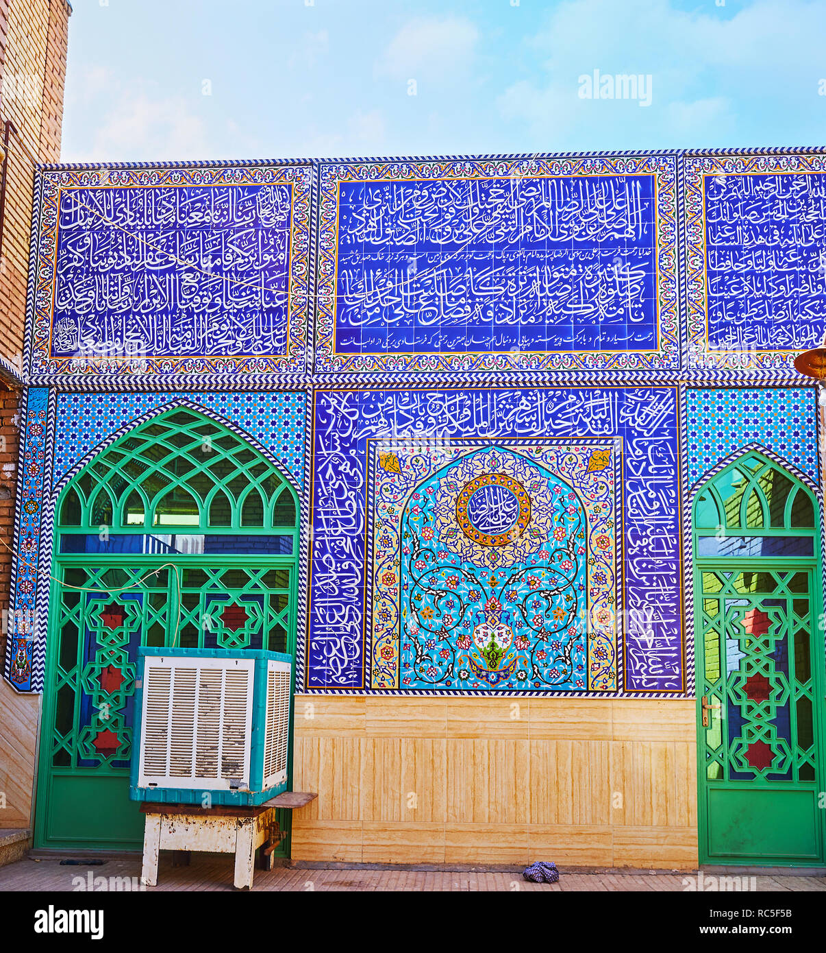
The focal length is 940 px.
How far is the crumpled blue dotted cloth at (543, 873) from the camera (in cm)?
600.0
